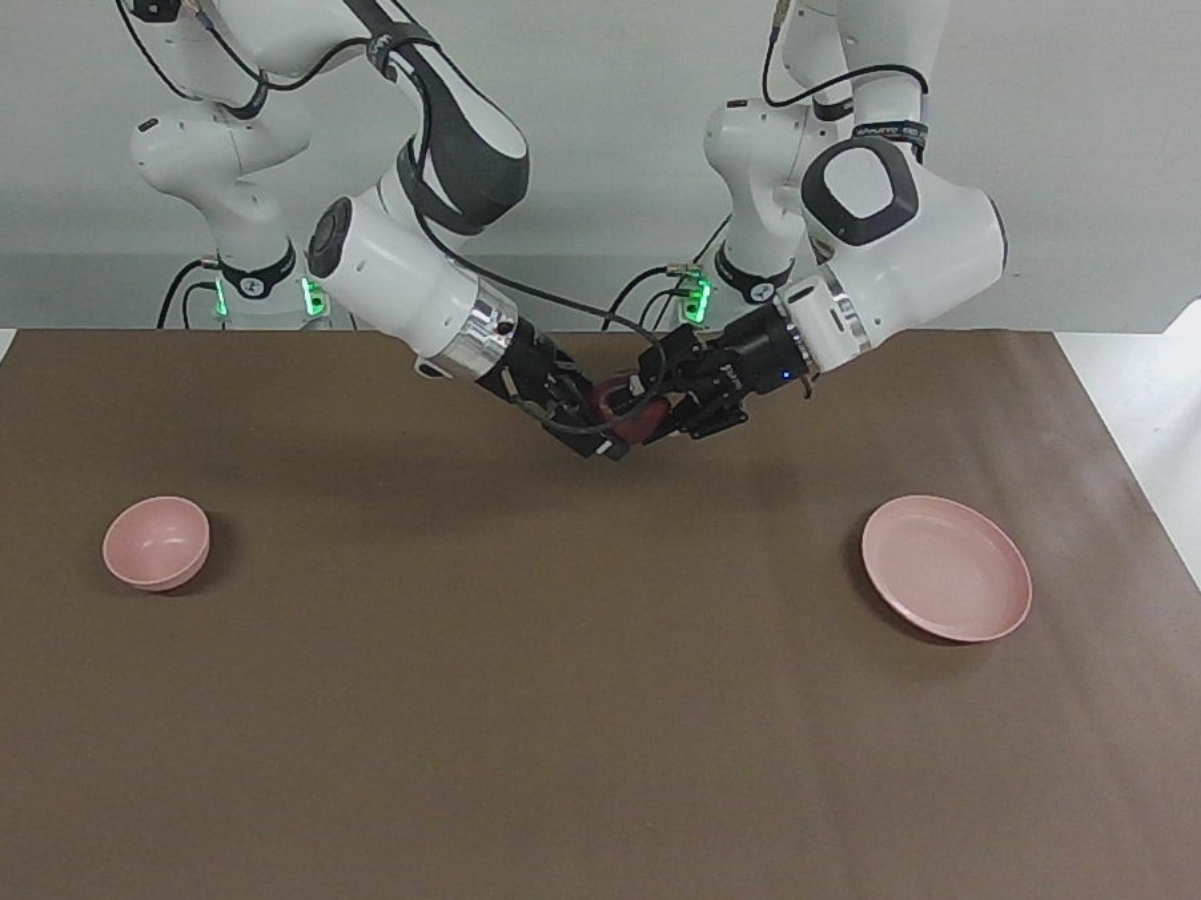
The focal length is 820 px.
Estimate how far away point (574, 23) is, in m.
1.497
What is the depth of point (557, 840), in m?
0.815
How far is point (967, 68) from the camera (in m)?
1.587
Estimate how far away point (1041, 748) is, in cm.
87.6
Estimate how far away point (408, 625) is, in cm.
95.2
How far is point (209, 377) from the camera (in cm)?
117.6
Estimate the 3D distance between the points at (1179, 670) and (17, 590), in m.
1.353
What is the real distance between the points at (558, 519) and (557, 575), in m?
0.081
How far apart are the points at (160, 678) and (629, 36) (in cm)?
136.6
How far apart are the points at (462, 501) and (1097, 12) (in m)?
1.516
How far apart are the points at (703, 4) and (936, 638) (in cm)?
117.9
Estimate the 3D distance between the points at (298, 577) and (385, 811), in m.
0.298
